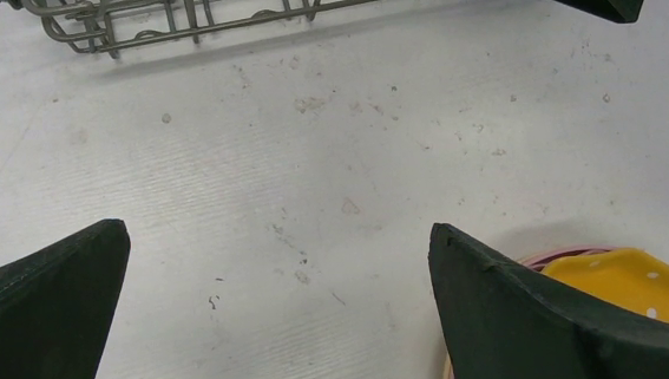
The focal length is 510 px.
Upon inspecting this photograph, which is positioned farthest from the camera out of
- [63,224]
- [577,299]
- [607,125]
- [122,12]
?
[607,125]

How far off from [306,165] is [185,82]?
0.342 ft

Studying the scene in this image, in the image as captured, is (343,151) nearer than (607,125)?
Yes

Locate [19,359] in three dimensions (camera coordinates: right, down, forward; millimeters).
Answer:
(-57, 31, 89)

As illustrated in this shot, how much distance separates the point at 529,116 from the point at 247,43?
22.1 cm

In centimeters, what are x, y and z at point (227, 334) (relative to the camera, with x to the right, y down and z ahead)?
(-7.2, 9.7, 34.0)

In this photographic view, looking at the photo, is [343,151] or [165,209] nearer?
[165,209]

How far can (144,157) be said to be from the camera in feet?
1.124

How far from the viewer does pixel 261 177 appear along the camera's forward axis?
1.169 feet

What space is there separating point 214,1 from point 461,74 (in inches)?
7.62

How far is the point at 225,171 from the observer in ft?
1.156

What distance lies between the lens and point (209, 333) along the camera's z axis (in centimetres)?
33.8

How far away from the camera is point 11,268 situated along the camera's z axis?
9.9cm

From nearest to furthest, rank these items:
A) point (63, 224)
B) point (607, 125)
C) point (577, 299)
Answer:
1. point (577, 299)
2. point (63, 224)
3. point (607, 125)

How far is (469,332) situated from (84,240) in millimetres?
92

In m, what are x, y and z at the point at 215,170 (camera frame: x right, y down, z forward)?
(-0.083, -0.013, 0.351)

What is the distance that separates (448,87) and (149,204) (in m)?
0.235

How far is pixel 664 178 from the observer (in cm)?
41.7

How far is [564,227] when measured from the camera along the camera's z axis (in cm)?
39.5

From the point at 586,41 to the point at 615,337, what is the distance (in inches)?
16.05

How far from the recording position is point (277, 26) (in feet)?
1.219

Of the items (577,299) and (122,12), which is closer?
(577,299)

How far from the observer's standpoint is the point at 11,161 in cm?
32.5
